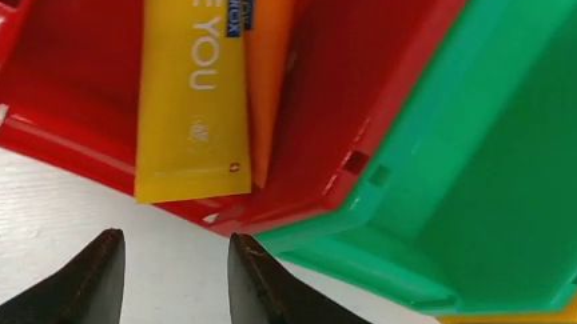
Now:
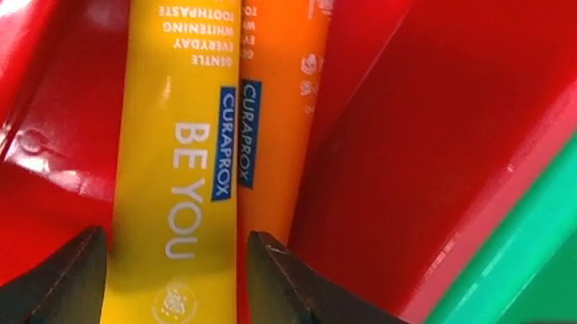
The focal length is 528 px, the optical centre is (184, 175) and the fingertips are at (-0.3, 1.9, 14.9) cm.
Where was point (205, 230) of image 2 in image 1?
[222, 64]
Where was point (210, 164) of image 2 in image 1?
[223, 3]
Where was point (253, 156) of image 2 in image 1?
[252, 1]
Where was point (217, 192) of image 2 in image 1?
[229, 29]
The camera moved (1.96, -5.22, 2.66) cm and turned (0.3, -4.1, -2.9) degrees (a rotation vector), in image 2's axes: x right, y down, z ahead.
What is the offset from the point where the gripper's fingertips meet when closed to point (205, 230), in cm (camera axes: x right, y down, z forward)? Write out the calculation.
In image 1: (222, 64)
Lens distortion: small
With the camera's turn undone = (222, 64) rotated by (-0.3, 4.1, 2.9) degrees = (266, 69)
Disparity in y = 69 - 230 = -161 px
Pixels from centre = 69 - 175 = -106 px
Depth = (focal length × move down - pixels from centre × move ahead) / disparity = (528 × (-5.22) - (-106) × 2.66) / (-161) = (-2756.16 - (-281.96)) / (-161) = -2474.2 / (-161) = 15.4 cm
Right of the camera = (x - centre x) × depth / focal length = (205 - 184) × 15.4 / 528 = 0.6 cm
Down from the camera = (y - centre y) × depth / focal length = (230 - 175) × 15.4 / 528 = 1.6 cm
From the fingertips = (right, down, depth) - fingertips = (0.6, 1.6, 15.4) - (-0.3, 1.9, 14.9) = (0.9, -0.3, 0.5) cm
If I closed now, would that point be between the fingertips? maybe
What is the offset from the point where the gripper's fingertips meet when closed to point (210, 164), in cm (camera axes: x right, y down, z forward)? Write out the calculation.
In image 1: (223, 3)
Lens distortion: small
With the camera's turn undone = (223, 3) rotated by (-0.3, 4.1, 2.9) degrees = (270, 8)
Disparity in y = 8 - 164 = -156 px
Pixels from centre = 8 - 175 = -167 px
Depth = (focal length × move down - pixels from centre × move ahead) / disparity = (528 × (-5.22) - (-167) × 2.66) / (-156) = (-2756.16 - (-444.22)) / (-156) = -2311.94 / (-156) = 14.8 cm
Right of the camera = (x - centre x) × depth / focal length = (210 - 184) × 14.8 / 528 = 0.7 cm
Down from the camera = (y - centre y) × depth / focal length = (164 - 175) × 14.8 / 528 = -0.3 cm
From the fingertips = (right, down, depth) - fingertips = (0.7, -0.3, 14.8) - (-0.3, 1.9, 14.9) = (1.0, -2.2, -0.1) cm
If I closed now, would that point be between the fingertips? no
